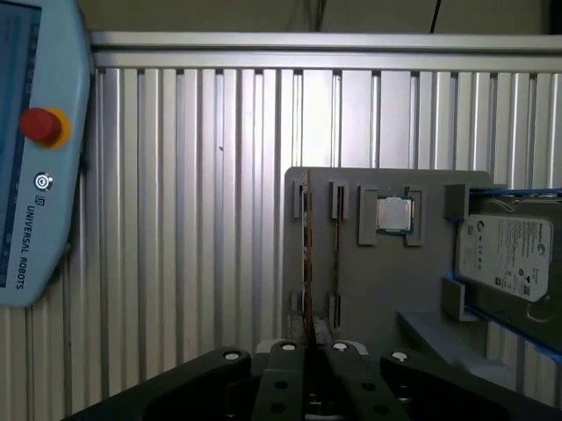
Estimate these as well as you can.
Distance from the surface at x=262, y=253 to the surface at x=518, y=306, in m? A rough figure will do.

It's about 0.22 meters.

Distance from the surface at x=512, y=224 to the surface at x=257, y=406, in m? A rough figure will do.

It's about 0.26 meters.

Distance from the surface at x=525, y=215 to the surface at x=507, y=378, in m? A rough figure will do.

It's about 0.11 meters.

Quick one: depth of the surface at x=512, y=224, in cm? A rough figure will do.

Maybe 26 centimeters.

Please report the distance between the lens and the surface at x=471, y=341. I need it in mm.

It's roughly 352 millimeters from the lens.

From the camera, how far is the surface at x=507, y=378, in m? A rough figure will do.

It's 0.21 meters away.

